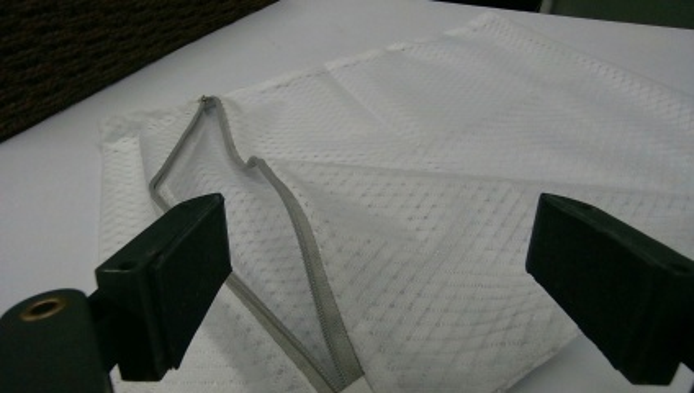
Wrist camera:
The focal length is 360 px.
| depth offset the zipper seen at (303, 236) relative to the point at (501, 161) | -2.6 inches |
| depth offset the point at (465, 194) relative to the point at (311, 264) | 1.7 inches |
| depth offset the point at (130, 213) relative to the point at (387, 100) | -2.5 inches |
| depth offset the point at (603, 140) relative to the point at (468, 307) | 2.8 inches |
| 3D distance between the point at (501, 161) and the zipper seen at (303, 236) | 5.3 inches |
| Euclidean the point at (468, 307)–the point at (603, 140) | 6.1 inches |
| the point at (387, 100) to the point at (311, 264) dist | 6.6 inches |
